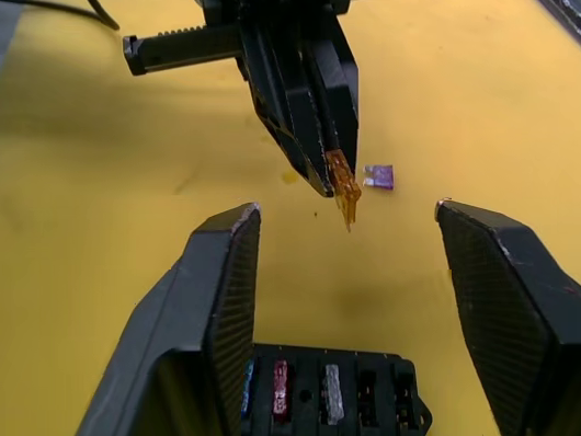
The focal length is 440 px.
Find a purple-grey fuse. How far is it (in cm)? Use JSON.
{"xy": [379, 175], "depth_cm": 27.1}
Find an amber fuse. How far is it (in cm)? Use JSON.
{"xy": [344, 192], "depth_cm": 14.4}
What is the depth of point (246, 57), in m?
0.154
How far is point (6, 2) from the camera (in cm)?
32.7
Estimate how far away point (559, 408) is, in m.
0.062
